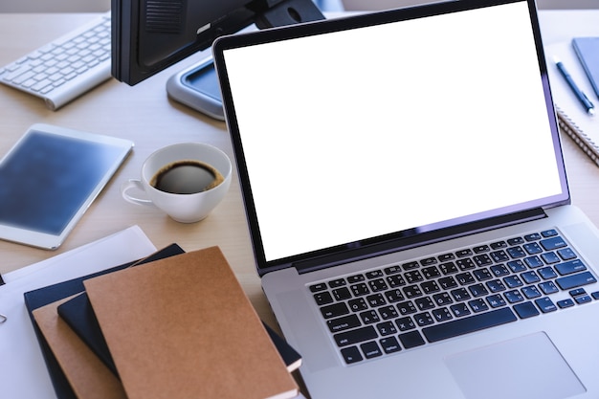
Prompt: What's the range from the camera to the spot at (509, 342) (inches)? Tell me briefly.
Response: It's 39.2 in away.

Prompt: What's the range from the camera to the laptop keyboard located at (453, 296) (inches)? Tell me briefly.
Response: It's 40.6 in away.

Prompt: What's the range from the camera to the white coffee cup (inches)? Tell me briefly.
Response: It's 43.0 in away.

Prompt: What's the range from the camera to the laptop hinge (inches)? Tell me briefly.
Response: It's 42.6 in away.

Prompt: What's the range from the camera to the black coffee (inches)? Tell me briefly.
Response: It's 44.5 in away.

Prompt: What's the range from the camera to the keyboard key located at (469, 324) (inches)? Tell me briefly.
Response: It's 39.6 in away.

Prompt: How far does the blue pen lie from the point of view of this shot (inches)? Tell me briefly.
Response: It's about 52.2 in away.

